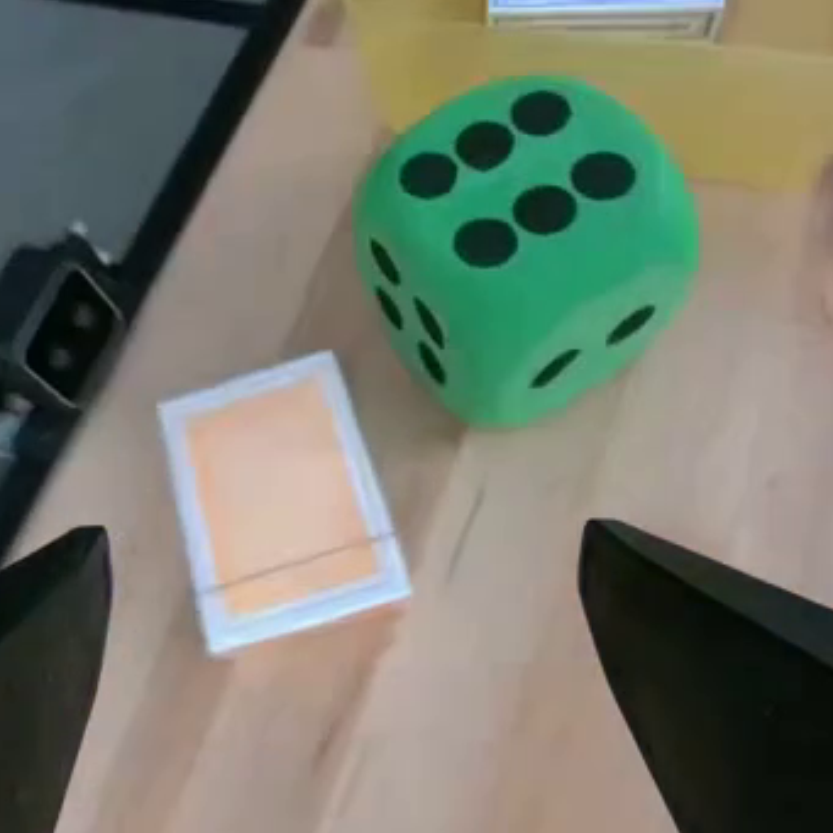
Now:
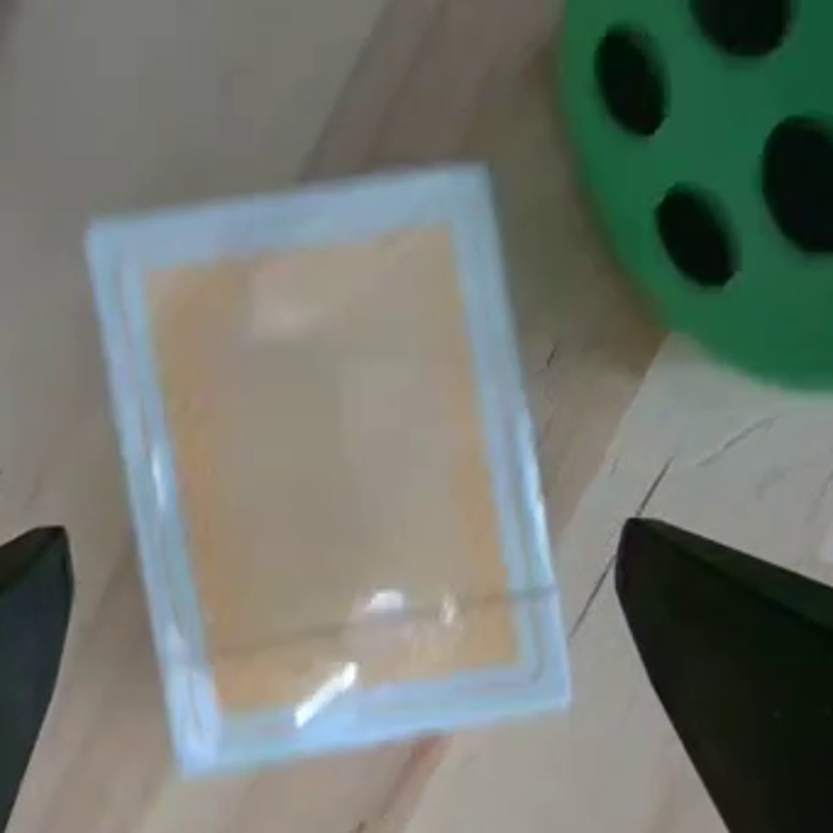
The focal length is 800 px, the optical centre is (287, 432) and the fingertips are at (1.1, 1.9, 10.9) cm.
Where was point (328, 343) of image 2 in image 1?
[270, 437]
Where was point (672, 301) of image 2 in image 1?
[442, 396]
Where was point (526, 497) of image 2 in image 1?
[370, 492]
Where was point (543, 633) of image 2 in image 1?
[387, 557]
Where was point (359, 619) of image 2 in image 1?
[295, 560]
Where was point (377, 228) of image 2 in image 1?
[286, 383]
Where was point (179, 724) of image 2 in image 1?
[207, 625]
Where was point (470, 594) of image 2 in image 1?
[349, 541]
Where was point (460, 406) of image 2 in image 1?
[332, 454]
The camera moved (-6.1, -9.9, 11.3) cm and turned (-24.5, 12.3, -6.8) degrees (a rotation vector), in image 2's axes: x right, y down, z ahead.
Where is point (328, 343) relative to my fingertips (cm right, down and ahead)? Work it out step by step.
Same point in image 1: (270, 437)
Lens distortion: small
With the camera's turn undone = (270, 437) rotated by (24.5, -12.3, 6.8) degrees = (104, 54)
Shift in y = 54 - 343 = -289 px
Pixels from centre = 54 - 432 = -378 px
Depth = (focal length · move down - pixels from centre · move ahead) / shift = (800 · (-9.9) - (-378) · 11.3) / (-289) = (-7920 - (-4271.4)) / (-289) = -3648.6 / (-289) = 12.6 cm
Right of the camera = (x - centre x) · depth / focal length = (328 - 287) · 12.6 / 800 = 0.6 cm
Down from the camera = (y - centre y) · depth / focal length = (343 - 432) · 12.6 / 800 = -1.4 cm
Offset = (right, down, depth) - fingertips = (0.6, -1.4, 12.6) - (1.1, 1.9, 10.9) = (-0.5, -3.3, 1.7) cm
Would closing now pinch that exact spot? no
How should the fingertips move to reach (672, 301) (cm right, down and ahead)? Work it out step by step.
Same point in image 1: (442, 396)
Lens distortion: small
With the camera's turn undone = (442, 396) rotated by (24.5, -12.3, 6.8) degrees = (299, 38)
Shift in x = 299 - 672 = -373 px
Pixels from centre = 299 - 287 = 12 px
Depth = (focal length · move right - pixels from centre · move ahead) / shift = (800 · (-6.1) - 12 · 11.3) / (-373) = (-4880 - 135.6) / (-373) = -5015.6 / (-373) = 13.4 cm
Right of the camera = (x - centre x) · depth / focal length = (672 - 287) · 13.4 / 800 = 6.4 cm
Down from the camera = (y - centre y) · depth / focal length = (301 - 432) · 13.4 / 800 = -2.2 cm
Offset = (right, down, depth) - fingertips = (6.4, -2.2, 13.4) - (1.1, 1.9, 10.9) = (5.3, -4.1, 2.5) cm
Would closing now pinch that exact spot? no
